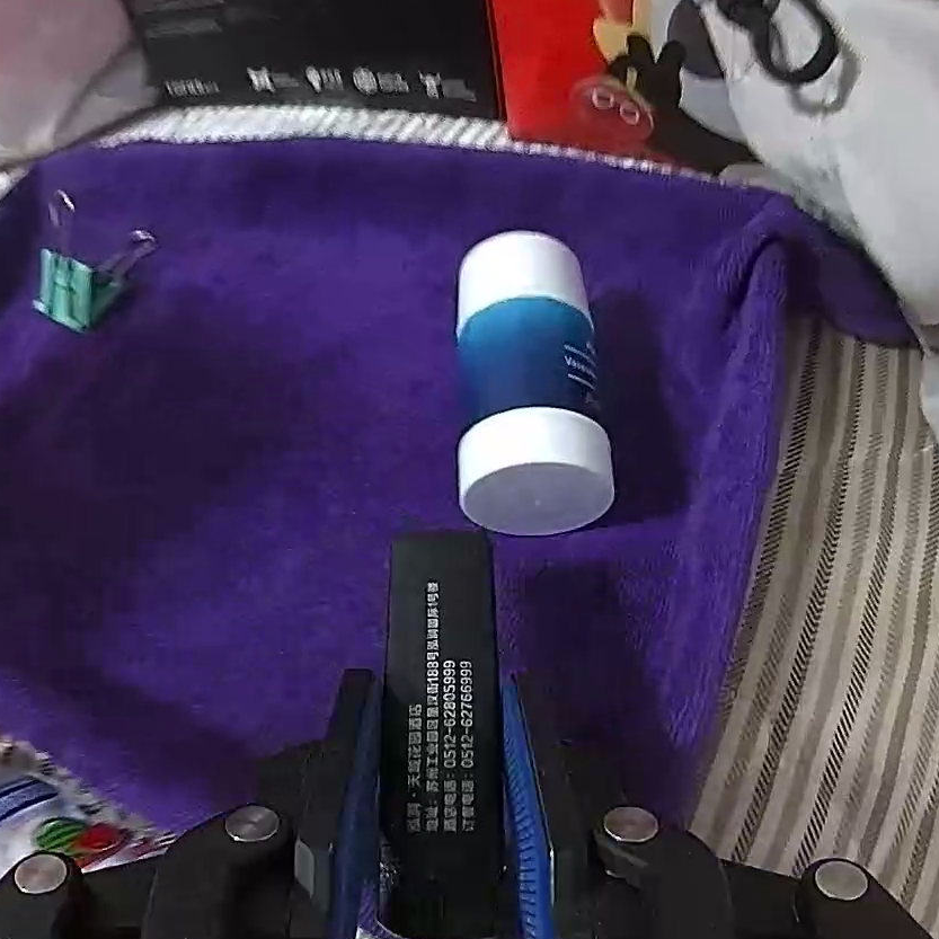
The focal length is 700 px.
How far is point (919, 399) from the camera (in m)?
0.18
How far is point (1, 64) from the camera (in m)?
0.26
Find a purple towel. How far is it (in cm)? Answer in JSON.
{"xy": [135, 533], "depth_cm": 19.4}
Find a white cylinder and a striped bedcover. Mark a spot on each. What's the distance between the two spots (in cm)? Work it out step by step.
White cylinder: pixel (537, 467), depth ≈ 14.5 cm
Striped bedcover: pixel (937, 701), depth ≈ 13.9 cm
Offset across the image ≈ 12.1 cm
Depth offset = 14.5 - 13.9 = 0.6 cm
Distance = sqrt(offset across the image^2 + depth offset^2) = sqrt(12.1^2 + 0.6^2) = 12.1 cm
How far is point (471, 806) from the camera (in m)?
0.11
